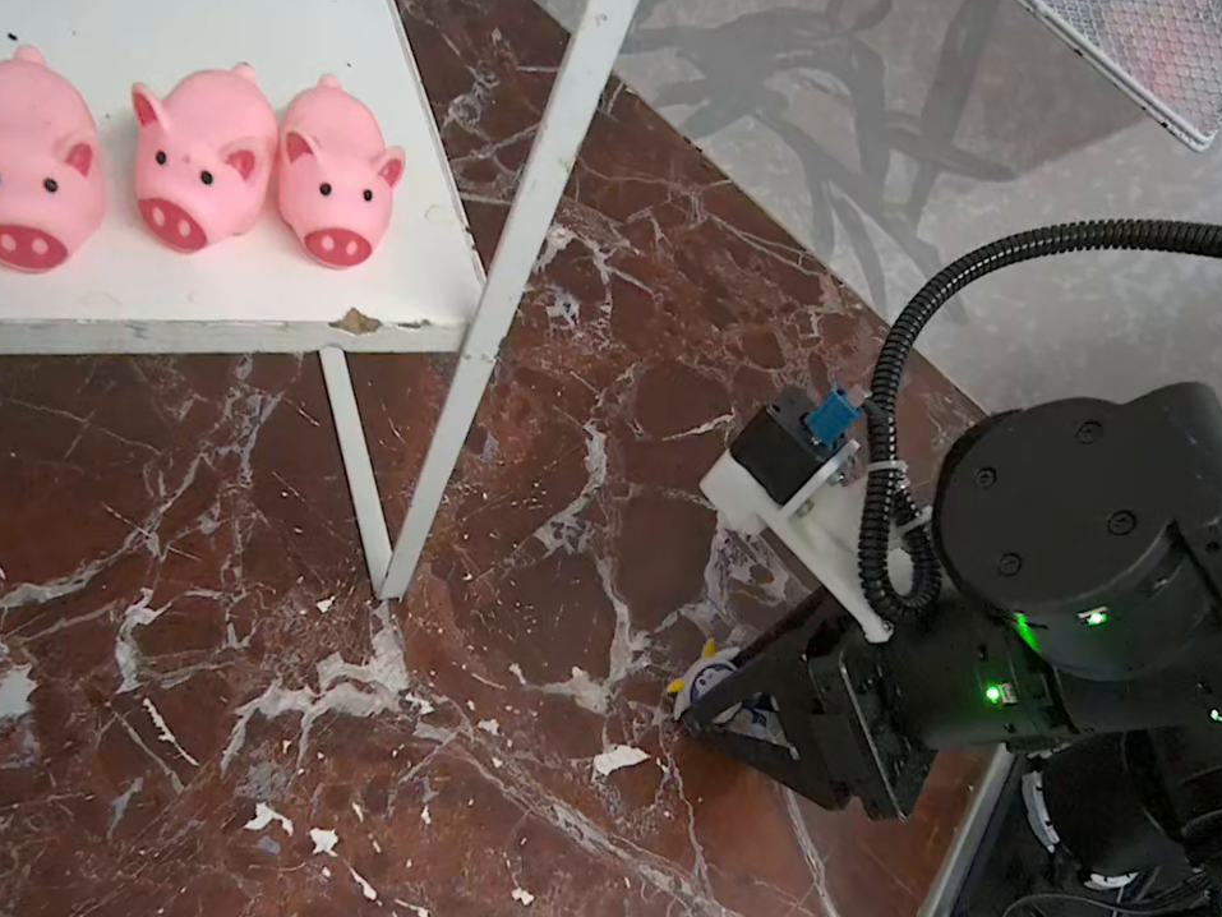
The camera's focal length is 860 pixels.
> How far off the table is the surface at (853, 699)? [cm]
approx. 11 cm
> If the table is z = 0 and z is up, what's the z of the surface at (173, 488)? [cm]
approx. 0 cm
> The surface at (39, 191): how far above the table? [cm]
approx. 19 cm
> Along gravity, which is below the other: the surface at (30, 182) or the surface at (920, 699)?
the surface at (920, 699)
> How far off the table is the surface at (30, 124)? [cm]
approx. 19 cm
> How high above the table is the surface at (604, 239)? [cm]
approx. 0 cm
